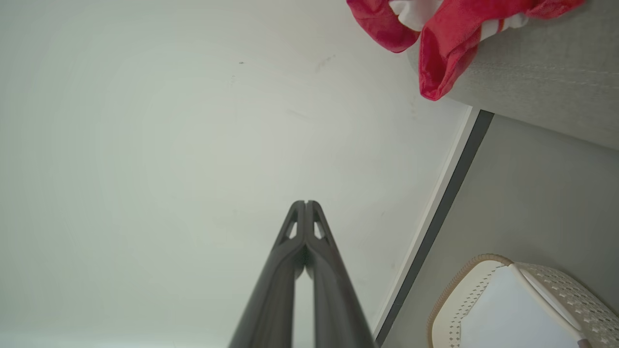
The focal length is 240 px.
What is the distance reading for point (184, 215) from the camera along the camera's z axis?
62.2 cm

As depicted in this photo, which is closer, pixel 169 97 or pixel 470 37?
pixel 470 37

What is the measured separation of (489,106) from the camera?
0.26m

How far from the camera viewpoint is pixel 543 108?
0.18 meters

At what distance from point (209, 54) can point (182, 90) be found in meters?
0.09

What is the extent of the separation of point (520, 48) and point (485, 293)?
449mm

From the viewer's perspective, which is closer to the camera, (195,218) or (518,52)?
(518,52)

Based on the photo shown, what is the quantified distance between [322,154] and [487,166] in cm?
40.4

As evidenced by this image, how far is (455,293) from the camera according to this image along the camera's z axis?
447 mm

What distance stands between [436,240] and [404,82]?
0.48 meters

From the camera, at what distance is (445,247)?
0.67 metres

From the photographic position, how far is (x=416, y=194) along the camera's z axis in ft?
2.09

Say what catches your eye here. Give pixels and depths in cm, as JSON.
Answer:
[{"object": "seat", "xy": [531, 92], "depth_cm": 17.9}, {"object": "clothing", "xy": [449, 34], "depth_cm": 16.3}, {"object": "basket", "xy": [546, 290], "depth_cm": 30.1}]

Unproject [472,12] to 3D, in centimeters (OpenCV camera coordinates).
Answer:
(10.7, -11.7, 14.4)

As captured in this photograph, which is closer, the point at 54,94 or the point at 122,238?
the point at 54,94

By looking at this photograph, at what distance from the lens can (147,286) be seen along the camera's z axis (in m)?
0.73

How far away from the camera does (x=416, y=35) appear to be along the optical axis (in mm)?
236

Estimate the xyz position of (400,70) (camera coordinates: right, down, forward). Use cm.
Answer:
(19.8, -25.9, 48.9)
